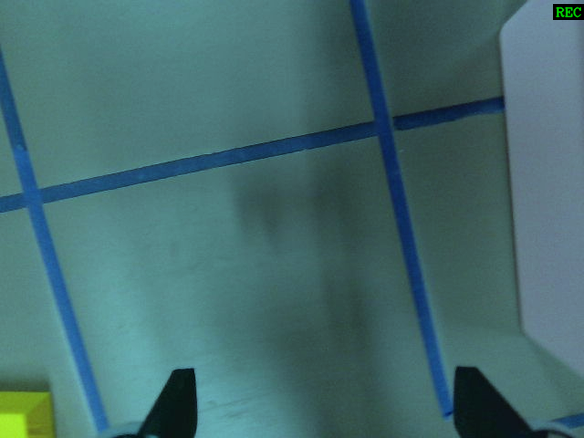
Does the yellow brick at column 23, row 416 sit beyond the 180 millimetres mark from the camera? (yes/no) yes
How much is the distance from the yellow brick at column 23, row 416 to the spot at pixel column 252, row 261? 173 millimetres
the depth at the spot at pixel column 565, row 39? 202 millimetres
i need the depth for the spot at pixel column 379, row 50 262 millimetres
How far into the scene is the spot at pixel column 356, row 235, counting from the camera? 278 millimetres
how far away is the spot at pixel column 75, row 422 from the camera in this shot 285 millimetres
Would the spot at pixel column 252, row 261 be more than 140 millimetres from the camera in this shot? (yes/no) yes
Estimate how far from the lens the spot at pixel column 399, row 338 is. 286 millimetres
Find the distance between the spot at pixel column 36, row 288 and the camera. 273 millimetres
